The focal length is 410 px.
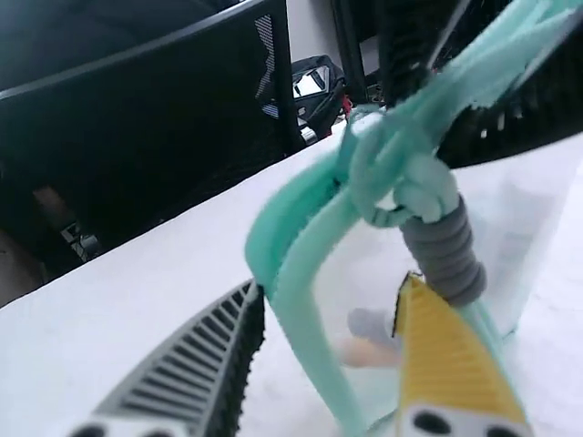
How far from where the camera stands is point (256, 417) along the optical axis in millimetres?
265

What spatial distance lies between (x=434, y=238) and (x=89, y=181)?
1.957 feet

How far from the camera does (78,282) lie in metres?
0.467

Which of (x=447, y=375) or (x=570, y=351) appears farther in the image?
(x=570, y=351)

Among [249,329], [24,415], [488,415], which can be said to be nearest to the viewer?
[488,415]

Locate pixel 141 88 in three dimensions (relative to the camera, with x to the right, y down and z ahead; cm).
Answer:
(-20.2, -17.5, 55.8)

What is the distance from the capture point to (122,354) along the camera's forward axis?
0.352 meters

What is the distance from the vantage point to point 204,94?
24.57 inches

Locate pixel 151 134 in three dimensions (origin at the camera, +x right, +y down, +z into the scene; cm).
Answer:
(-20.6, -12.4, 60.9)

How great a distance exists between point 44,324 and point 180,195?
0.326 m

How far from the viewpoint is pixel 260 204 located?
0.476 m

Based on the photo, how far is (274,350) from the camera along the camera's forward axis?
0.302 metres

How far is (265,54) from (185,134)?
0.187 m

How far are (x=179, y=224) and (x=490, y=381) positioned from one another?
446mm

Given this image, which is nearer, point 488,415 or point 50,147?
point 488,415

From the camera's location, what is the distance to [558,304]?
263 millimetres

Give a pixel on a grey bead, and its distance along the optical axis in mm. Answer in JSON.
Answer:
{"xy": [447, 247], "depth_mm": 121}

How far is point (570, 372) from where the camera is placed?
227mm
